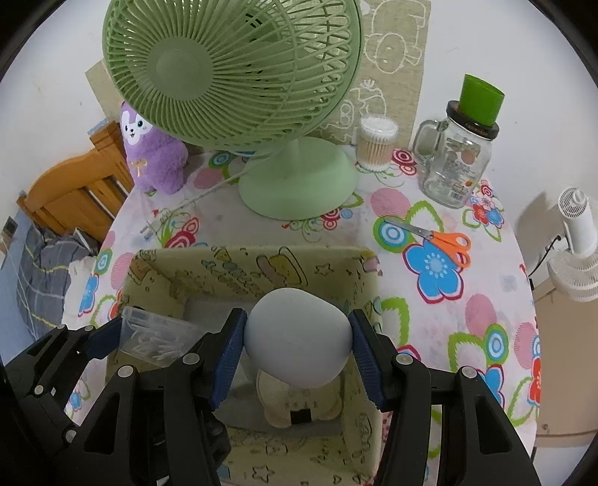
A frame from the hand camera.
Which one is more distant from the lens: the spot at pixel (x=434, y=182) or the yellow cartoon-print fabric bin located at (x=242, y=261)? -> The spot at pixel (x=434, y=182).
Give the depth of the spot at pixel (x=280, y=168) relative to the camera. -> Roughly 29.5cm.
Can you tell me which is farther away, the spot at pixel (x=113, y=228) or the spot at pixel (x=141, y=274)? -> The spot at pixel (x=113, y=228).
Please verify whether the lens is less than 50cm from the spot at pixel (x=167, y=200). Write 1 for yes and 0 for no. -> 1
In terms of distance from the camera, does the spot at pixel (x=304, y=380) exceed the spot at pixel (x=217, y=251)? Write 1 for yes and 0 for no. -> 0
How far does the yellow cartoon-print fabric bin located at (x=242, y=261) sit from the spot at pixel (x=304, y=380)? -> Roughly 9.4cm.
